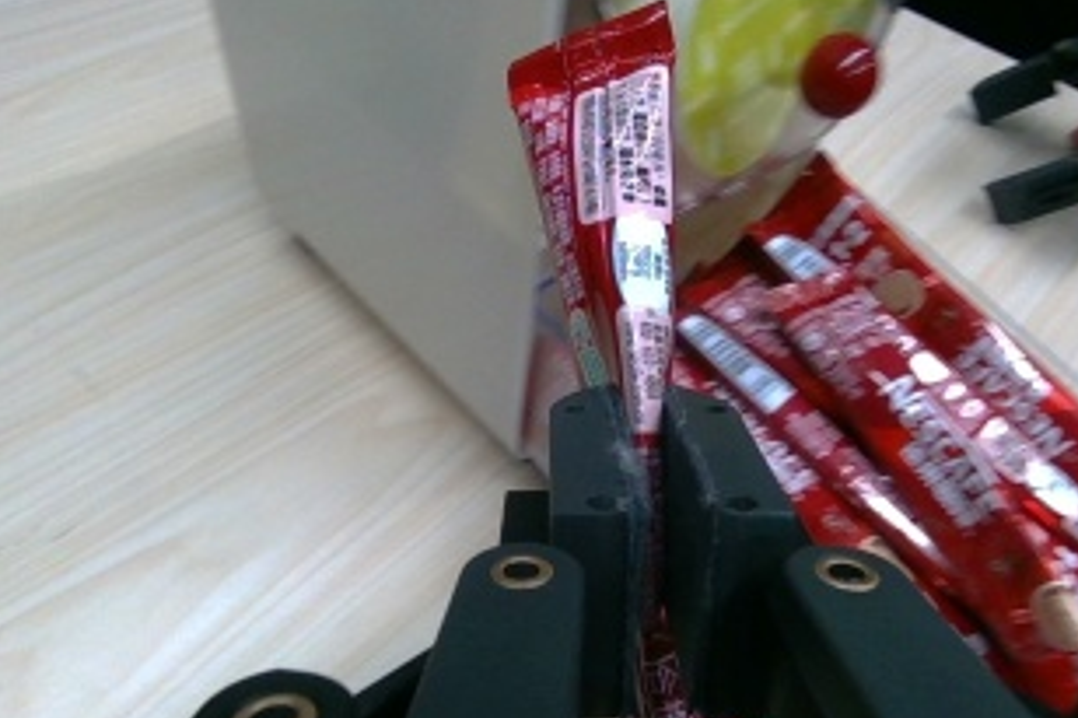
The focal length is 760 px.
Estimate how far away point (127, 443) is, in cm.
24.3
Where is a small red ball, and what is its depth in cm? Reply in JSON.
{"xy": [841, 68], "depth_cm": 15.8}
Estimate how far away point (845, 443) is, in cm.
19.7
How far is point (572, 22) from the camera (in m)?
0.12
